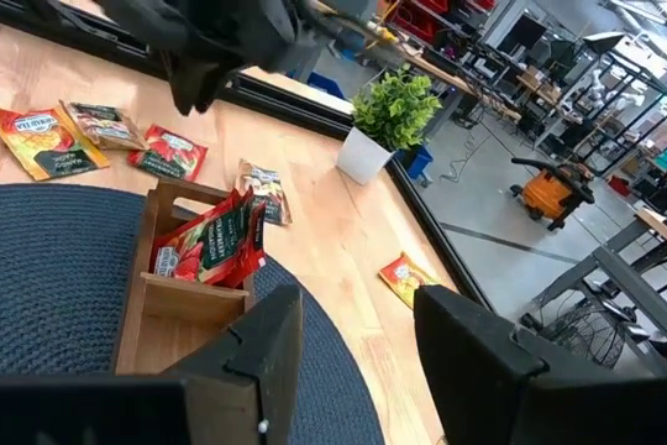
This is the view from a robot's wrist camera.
right shift needed to reach the red tea sachet near (213, 241)? Write 1 for yes and 0 for no.
Answer:
0
Forward distance along the gripper's pointing direction, fingertips to the red tea sachet near (213, 241)?
Answer:
roughly 157 mm
